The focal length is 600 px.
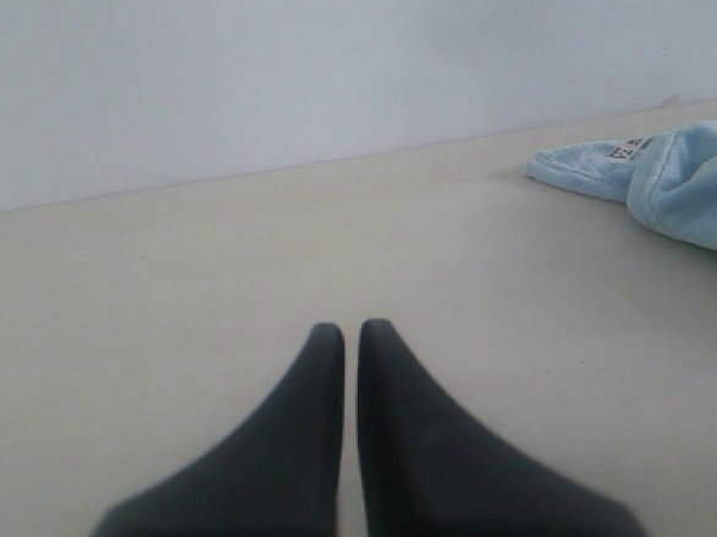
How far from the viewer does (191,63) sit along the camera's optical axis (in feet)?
1.984

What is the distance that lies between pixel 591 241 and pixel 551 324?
0.352ft

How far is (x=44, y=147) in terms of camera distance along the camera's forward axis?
64.6cm

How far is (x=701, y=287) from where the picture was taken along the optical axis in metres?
0.412

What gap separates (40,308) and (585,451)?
0.437 metres

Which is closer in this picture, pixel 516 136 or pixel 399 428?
pixel 399 428

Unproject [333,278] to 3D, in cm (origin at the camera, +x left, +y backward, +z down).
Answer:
(2.1, -48.6, 0.8)

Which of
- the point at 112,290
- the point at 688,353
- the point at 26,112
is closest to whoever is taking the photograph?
the point at 688,353

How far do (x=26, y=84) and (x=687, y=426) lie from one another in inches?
25.33

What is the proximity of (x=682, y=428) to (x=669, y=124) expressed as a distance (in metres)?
0.422

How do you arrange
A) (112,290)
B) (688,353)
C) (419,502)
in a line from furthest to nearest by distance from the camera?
(112,290), (688,353), (419,502)

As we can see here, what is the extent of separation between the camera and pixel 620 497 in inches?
11.70

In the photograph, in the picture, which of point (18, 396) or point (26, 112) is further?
point (26, 112)

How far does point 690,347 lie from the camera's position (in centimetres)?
36.9

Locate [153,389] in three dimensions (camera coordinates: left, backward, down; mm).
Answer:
(138, -407, 81)

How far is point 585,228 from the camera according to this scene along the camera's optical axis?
490 mm

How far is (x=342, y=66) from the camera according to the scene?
62.1 cm

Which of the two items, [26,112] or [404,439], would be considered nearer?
[404,439]

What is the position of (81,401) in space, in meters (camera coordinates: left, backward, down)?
(0.185, -0.407, 0.089)

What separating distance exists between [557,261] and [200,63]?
40.3cm

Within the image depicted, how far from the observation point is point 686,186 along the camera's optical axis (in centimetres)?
45.7

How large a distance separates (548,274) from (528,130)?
284mm

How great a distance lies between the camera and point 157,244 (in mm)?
579
